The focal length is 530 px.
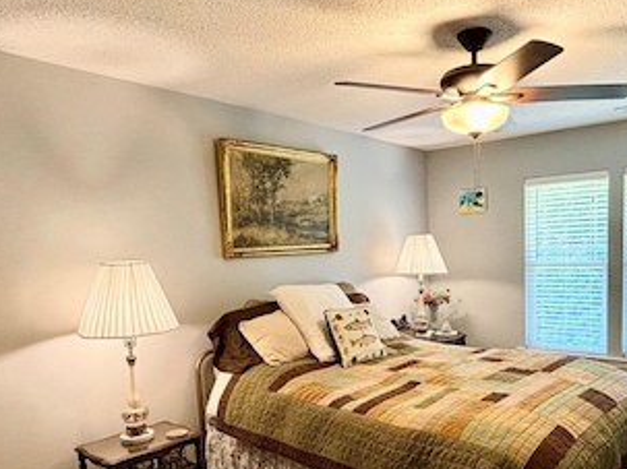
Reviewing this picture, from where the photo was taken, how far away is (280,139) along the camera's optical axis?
3826 mm

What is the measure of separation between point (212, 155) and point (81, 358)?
4.57 feet

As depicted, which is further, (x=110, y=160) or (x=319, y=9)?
(x=110, y=160)

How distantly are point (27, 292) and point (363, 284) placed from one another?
243 cm

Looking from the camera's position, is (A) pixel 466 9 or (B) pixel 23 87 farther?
(B) pixel 23 87

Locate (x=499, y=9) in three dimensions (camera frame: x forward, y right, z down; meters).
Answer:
(2.11, 0.74, -0.87)

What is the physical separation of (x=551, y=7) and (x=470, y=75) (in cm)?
38

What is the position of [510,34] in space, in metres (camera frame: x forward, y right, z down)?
(2.33, 0.87, -0.86)

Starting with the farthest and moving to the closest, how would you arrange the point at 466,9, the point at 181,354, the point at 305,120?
the point at 305,120 → the point at 181,354 → the point at 466,9

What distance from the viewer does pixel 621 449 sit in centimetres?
212

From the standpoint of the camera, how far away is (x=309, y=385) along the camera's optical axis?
2674 millimetres

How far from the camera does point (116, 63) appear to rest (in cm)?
285

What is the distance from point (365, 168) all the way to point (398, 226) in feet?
2.12

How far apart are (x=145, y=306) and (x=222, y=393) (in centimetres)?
75

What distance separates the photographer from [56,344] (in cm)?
274

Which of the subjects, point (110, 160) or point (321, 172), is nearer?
point (110, 160)

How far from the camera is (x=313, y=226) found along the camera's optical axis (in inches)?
156

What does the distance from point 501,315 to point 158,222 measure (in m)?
3.01

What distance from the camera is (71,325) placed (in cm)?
279

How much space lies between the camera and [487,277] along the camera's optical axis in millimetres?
4632

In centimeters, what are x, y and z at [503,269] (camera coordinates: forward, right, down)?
(452, 171, 33)

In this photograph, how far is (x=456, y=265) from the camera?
16.0 ft

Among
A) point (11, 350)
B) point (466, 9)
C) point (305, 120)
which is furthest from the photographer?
point (305, 120)
